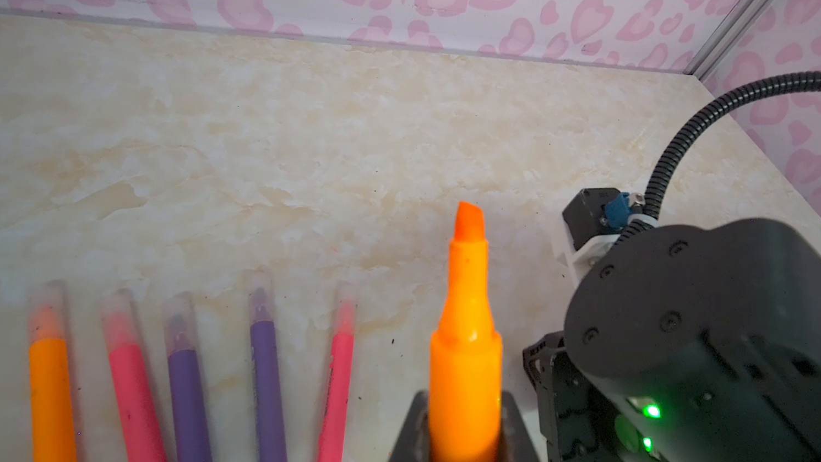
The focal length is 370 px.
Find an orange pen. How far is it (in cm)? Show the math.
Pixel: (465, 341)
Opposite edges: (430, 366), (501, 368)
Apparent size = √((501 - 430)² + (368 - 366)²) = 71 px
Physical size ≈ 1.4 cm
Depth = focal length · physical size / apparent size = 370 · 1.4 / 71 = 7.3 cm
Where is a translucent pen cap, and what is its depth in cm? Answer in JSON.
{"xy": [47, 304], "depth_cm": 23.7}
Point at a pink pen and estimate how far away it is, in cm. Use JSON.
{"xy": [333, 428], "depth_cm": 23.4}
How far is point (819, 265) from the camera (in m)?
0.097
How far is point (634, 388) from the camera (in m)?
0.103
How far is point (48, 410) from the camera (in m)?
0.202
